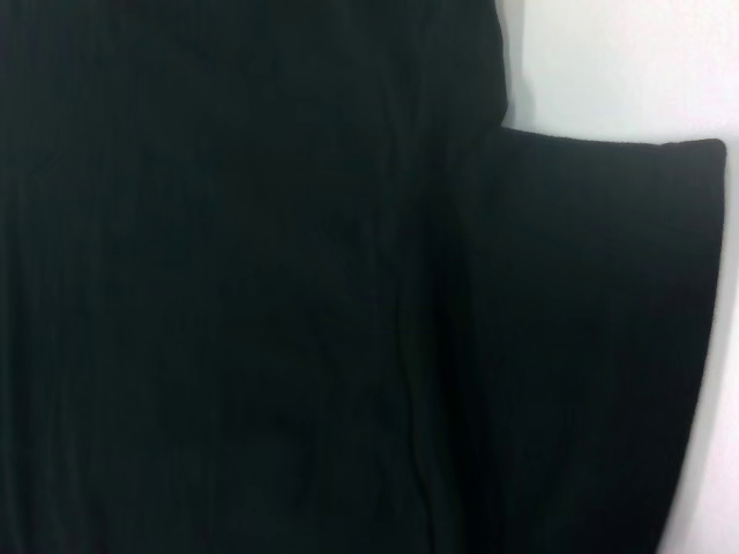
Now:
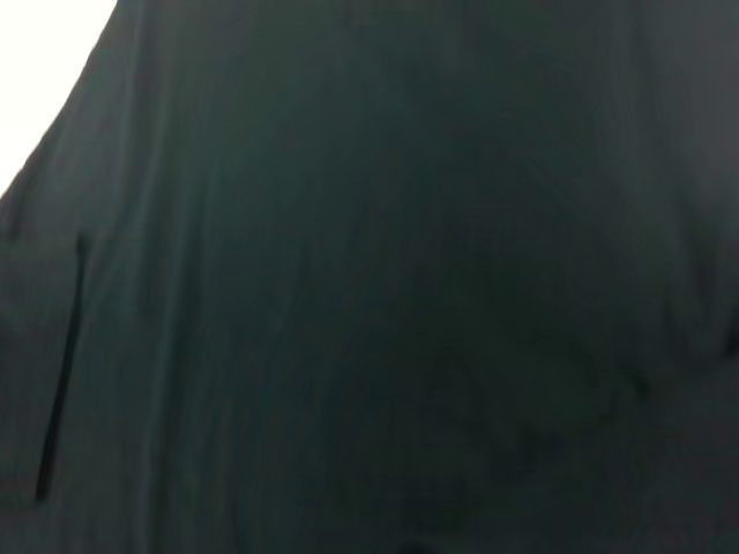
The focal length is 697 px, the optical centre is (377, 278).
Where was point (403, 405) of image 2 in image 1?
[208, 326]
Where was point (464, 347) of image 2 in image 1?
[248, 253]
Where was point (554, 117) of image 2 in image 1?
[283, 16]
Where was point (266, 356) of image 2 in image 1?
[88, 329]
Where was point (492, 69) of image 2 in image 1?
out of view
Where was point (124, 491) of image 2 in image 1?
out of view
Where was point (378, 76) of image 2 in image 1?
[137, 39]
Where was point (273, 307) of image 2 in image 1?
[86, 283]
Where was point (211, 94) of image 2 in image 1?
[6, 112]
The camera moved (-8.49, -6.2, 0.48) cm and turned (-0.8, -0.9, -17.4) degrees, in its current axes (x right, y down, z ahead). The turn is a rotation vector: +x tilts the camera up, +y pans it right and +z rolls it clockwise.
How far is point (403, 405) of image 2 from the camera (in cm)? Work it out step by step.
In image 1: (208, 326)
Lens distortion: small
With the camera's turn undone = (208, 326) rotated by (0.8, 0.9, 17.4) degrees = (214, 265)
Disparity in x = 214 - 403 = -189 px
Pixels from centre = 214 - 377 = -163 px
Depth = (focal length * move right - pixels from centre * move ahead) / disparity = (697 * (-8.49) - (-163) * 0.48) / (-189) = (-5917.53 - (-78.24)) / (-189) = -5839.29 / (-189) = 30.9 cm
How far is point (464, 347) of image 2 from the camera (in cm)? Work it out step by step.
In image 1: (248, 253)
Lens distortion: small
With the camera's turn undone = (248, 253) rotated by (0.8, 0.9, 17.4) degrees = (274, 208)
Disparity in x = 274 - 464 = -190 px
Pixels from centre = 274 - 377 = -103 px
Depth = (focal length * move right - pixels from centre * move ahead) / disparity = (697 * (-8.49) - (-103) * 0.48) / (-190) = (-5917.53 - (-49.44)) / (-190) = -5868.09 / (-190) = 30.9 cm
